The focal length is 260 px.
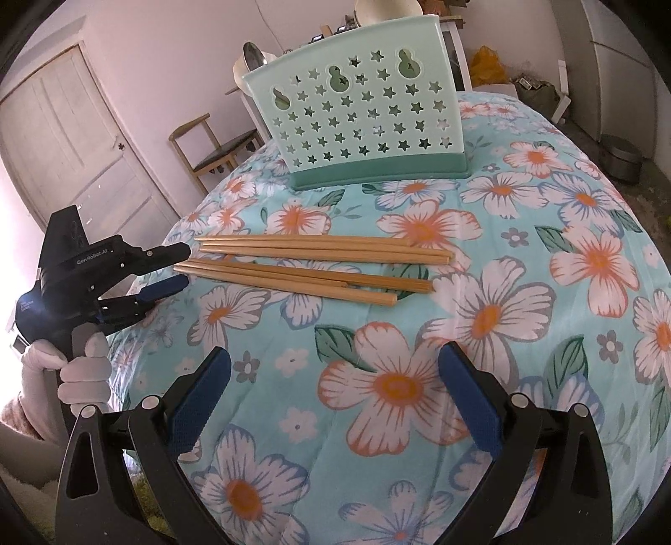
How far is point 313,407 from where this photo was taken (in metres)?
0.106

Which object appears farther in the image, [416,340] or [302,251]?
[302,251]

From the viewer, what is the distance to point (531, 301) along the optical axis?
0.098 metres

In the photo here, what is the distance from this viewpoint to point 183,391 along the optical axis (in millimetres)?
72

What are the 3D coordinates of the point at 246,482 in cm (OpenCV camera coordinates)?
(-3.9, 9.4, 8.6)

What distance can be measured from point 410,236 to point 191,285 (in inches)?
7.41

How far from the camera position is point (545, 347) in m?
0.082

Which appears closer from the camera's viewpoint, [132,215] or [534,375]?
[534,375]

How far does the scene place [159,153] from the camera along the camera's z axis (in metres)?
1.299

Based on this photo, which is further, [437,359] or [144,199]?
[144,199]

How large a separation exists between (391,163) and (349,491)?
0.768ft

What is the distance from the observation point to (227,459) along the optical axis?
0.096m

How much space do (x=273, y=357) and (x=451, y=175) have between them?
0.195 meters

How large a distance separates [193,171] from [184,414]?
66.09 inches

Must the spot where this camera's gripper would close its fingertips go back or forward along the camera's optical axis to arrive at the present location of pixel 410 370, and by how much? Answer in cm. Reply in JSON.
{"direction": "back", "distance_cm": 2.6}

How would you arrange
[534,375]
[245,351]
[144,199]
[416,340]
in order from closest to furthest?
[534,375] < [416,340] < [245,351] < [144,199]

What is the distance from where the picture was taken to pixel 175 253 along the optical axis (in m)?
0.194

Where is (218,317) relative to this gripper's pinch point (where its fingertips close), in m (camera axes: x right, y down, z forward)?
(-0.080, -0.009, 0.038)

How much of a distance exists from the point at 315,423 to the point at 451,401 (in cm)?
5.9

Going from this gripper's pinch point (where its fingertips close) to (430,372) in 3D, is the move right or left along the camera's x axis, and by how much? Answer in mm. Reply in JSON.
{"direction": "right", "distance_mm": 41}

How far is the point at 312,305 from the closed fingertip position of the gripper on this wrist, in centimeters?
2.9

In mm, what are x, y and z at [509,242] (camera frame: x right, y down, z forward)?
(104, -20, 125)

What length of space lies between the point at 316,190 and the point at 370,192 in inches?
2.42

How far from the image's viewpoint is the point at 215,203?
302 mm

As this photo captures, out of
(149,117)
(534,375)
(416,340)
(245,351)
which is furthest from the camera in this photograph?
(149,117)

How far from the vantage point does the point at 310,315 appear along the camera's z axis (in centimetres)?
14.2

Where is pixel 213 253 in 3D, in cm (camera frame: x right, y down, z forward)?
(-11.8, -2.4, 23.7)
